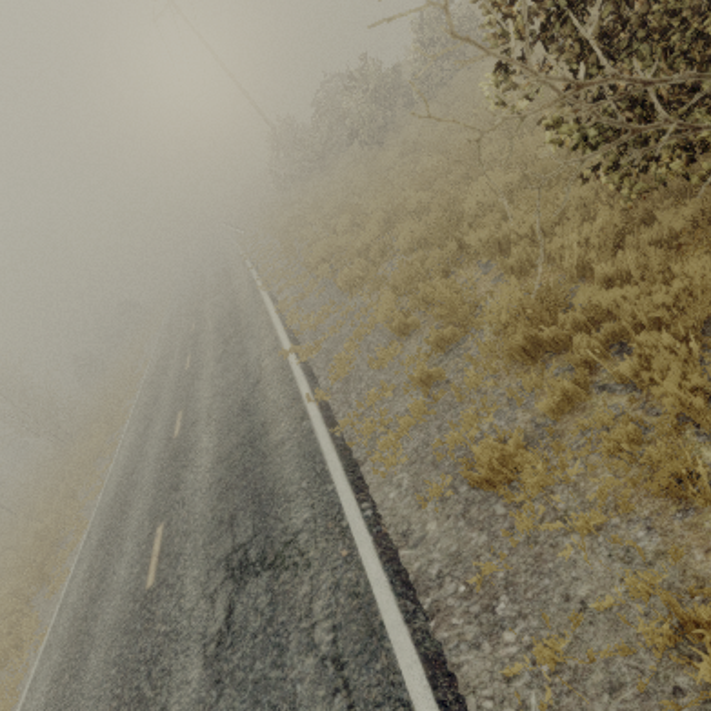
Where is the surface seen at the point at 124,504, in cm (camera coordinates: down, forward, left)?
(355, 1299, 549)

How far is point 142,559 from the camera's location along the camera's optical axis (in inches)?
375

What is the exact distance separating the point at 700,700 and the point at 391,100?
2389 cm

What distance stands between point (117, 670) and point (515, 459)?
6.03 meters

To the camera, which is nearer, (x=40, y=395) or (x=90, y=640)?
(x=90, y=640)

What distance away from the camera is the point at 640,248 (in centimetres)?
642

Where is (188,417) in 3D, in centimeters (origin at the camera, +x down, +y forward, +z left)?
(162, 1447, 432)

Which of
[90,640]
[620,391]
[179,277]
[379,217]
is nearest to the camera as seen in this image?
[620,391]

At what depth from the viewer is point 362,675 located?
4512 millimetres

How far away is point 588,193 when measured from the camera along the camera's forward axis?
792 cm

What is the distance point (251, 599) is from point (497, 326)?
4236 millimetres

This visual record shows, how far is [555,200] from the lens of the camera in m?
8.30

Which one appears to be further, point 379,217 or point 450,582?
point 379,217

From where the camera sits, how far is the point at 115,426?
914 inches

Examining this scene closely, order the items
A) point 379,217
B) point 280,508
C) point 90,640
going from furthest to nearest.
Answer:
1. point 379,217
2. point 90,640
3. point 280,508

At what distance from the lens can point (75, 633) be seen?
9.34 metres

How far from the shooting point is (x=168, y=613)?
291 inches

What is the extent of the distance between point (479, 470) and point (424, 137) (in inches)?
576

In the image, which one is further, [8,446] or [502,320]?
[8,446]

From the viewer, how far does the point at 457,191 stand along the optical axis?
40.4 ft

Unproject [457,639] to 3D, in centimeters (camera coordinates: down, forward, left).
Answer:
(220, 438, -78)

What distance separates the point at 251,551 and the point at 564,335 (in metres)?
4.46
